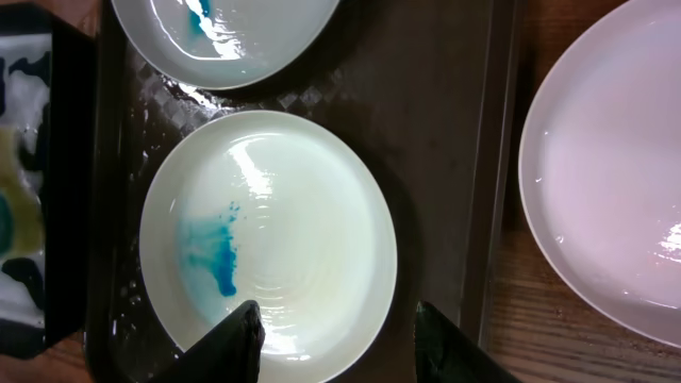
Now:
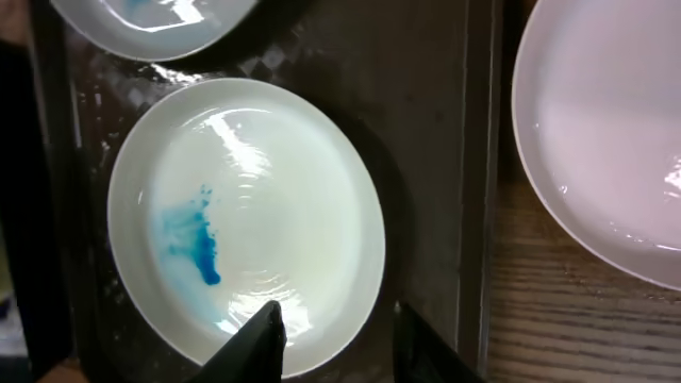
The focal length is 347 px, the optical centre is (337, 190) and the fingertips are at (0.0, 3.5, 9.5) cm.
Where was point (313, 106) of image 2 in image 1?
[343, 143]
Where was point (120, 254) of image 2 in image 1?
[144, 257]
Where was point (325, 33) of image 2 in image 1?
[359, 82]
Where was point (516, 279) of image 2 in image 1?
[513, 318]
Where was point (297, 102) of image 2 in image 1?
[329, 138]
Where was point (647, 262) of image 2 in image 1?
[633, 313]
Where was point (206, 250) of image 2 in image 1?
[226, 263]
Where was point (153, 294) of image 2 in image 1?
[171, 296]
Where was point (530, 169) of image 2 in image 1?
[531, 218]
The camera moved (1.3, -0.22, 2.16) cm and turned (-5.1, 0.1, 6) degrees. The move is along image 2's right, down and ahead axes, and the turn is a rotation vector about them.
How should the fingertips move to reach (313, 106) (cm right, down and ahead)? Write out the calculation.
Match in image 1: (343, 143)
Lens distortion: small
Corrected for the turn = (343, 143) rotated by (5.1, -0.1, -6) degrees = (336, 111)
Shift in x = 336 − 313 = 23 px
Pixels from centre = 336 − 337 = -1 px
Depth = (focal length × move right − pixels from centre × move ahead) / shift = (347 × 1.3 − (-1) × 2.16) / 23 = (451.1 − (-2.16)) / 23 = 453.26 / 23 = 19.7 cm
Right of the camera = (x − centre x) × depth / focal length = (313 − 337) × 19.7 / 347 = -1.4 cm
Down from the camera = (y − centre y) × depth / focal length = (106 − 190) × 19.7 / 347 = -4.8 cm
Offset = (right, down, depth) − fingertips = (-1.4, -4.8, 19.7) − (0.0, 3.5, 9.5) = (-1.4, -8.3, 10.2) cm
Between the fingers? no
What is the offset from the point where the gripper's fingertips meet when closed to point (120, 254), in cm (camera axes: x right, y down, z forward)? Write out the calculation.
Match in image 1: (144, 257)
Lens distortion: small
Corrected for the turn = (144, 257) rotated by (5.1, -0.1, -6) degrees = (153, 245)
Shift in x = 153 − 120 = 33 px
Pixels from centre = 153 − 337 = -184 px
Depth = (focal length × move right − pixels from centre × move ahead) / shift = (347 × 1.3 − (-184) × 2.16) / 33 = (451.1 − (-397.44)) / 33 = 848.54 / 33 = 25.7 cm
Right of the camera ≈ -16.3 cm
Down from the camera ≈ 4.9 cm
Offset = (right, down, depth) − fingertips = (-16.3, 4.9, 25.7) − (0.0, 3.5, 9.5) = (-16.3, 1.4, 16.2) cm
Between the fingers? no
